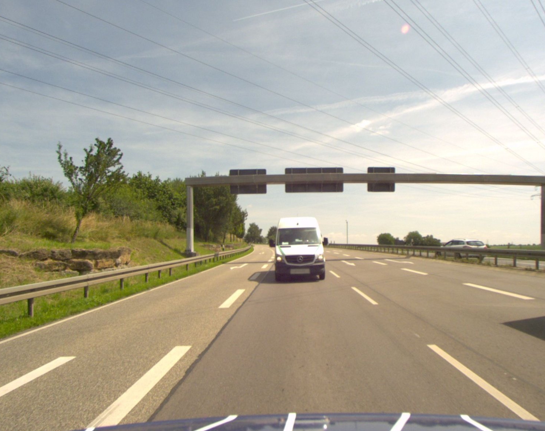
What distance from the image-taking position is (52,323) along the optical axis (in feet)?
24.1

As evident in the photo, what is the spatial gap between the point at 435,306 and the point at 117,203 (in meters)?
23.0

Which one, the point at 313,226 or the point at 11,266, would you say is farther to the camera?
the point at 313,226

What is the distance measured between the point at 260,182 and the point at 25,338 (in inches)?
832

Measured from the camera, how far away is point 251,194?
28.1 metres

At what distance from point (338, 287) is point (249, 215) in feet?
134

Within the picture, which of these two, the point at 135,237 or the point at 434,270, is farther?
the point at 135,237

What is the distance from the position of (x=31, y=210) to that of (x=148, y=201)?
13.0m

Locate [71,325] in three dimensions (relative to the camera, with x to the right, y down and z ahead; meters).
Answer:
(-4.34, 2.40, 7.41)

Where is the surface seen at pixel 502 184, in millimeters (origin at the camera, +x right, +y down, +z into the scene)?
(18347, -2453, 25954)

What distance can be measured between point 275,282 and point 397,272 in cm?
629

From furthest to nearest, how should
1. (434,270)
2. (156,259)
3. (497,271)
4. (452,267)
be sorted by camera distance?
(156,259), (452,267), (434,270), (497,271)

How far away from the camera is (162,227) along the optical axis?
27.9 m

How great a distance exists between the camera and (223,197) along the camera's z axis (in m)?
37.6

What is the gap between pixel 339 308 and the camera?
7840 millimetres

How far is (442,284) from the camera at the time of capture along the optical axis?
36.1 feet

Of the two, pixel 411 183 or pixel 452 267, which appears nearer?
pixel 452 267

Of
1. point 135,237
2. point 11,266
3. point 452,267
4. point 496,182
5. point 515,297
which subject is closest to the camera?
point 515,297

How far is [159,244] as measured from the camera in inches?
991

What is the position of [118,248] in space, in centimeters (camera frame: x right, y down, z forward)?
(-731, 164, 1651)

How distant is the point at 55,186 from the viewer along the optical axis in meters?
20.7

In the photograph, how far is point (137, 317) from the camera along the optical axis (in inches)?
312

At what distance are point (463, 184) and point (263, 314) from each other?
24968mm
